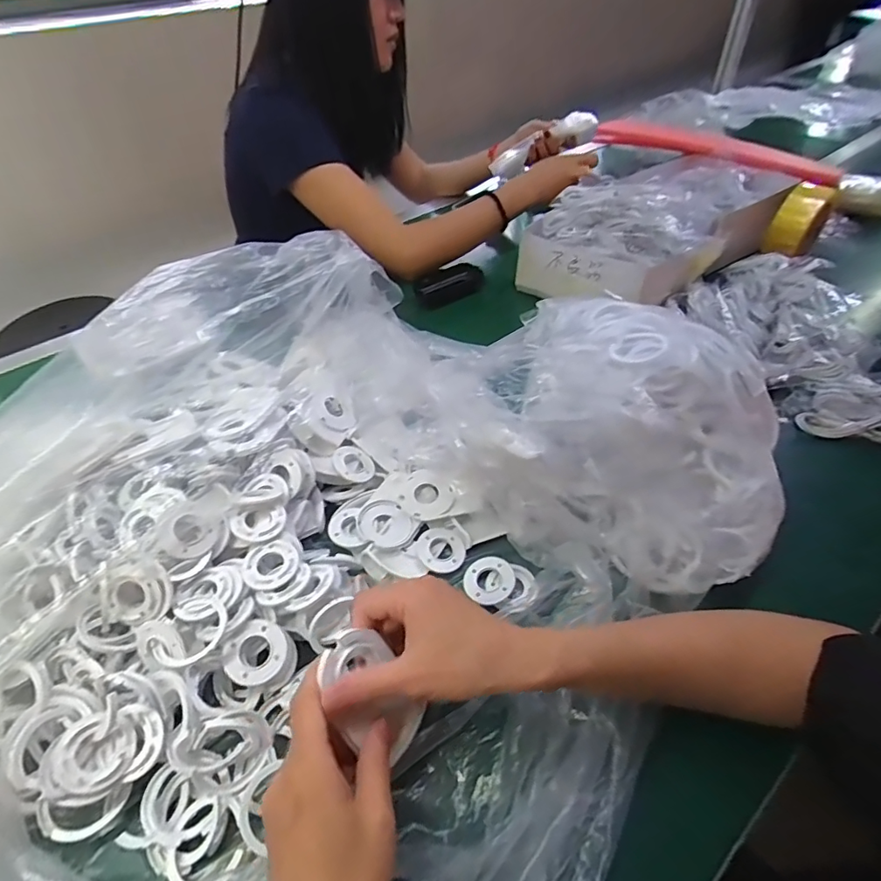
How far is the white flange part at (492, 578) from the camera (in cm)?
43.3
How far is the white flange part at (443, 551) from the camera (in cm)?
45.9
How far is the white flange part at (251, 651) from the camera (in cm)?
37.7
